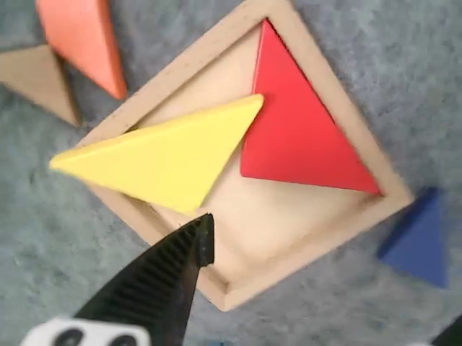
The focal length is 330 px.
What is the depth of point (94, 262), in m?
0.190
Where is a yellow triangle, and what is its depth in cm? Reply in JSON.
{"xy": [165, 158], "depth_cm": 15.2}
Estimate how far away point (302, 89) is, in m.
0.145
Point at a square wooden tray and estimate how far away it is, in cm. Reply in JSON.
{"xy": [339, 108], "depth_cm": 14.7}
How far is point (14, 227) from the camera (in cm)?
18.2
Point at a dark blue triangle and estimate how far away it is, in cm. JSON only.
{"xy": [419, 241], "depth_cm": 17.5}
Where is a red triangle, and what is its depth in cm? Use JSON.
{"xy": [296, 138], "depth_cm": 15.3}
